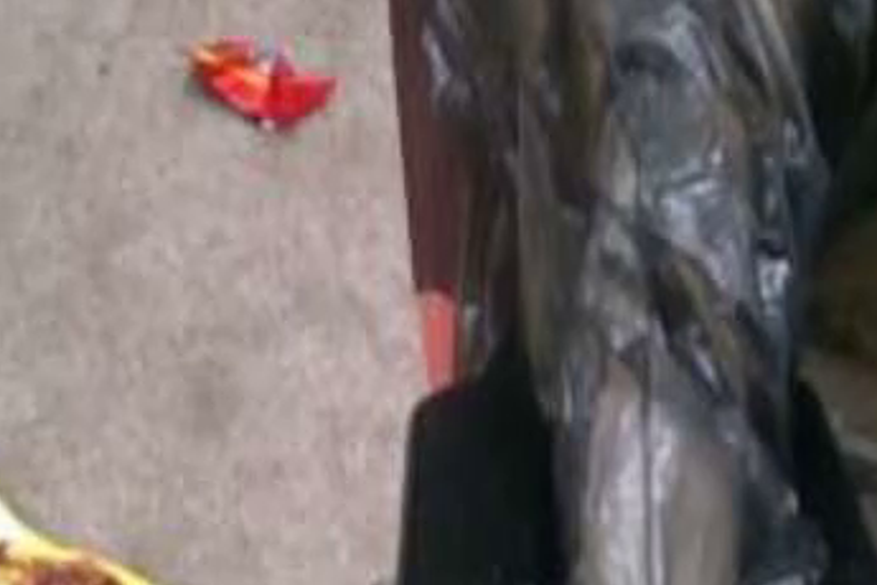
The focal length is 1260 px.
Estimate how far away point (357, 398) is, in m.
0.57
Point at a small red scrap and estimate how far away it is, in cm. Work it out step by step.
Pixel: (255, 80)
Edge pixels: (195, 50), (315, 111)
Size in the image = √((315 - 195)² + (111 - 50)²) = 135 px
True size ≈ 6.5 cm
Distance from the camera = focal length × true size / size in the image = 1260 × 6.5 / 135 = 60.7 cm
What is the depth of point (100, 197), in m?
0.58
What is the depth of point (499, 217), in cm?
13.9
